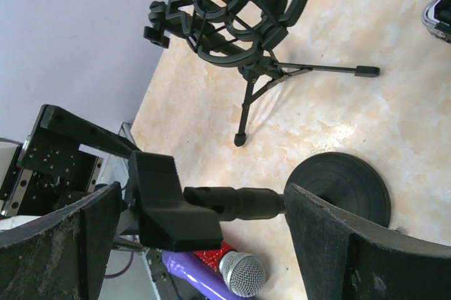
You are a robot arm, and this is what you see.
Sideways, where's the tripod @ (192, 27) compared to the fingertips?
Answer: 9mm to the left
Tell me the along-axis distance from the gripper's tips to the tripod @ (192, 27).
Answer: 123mm
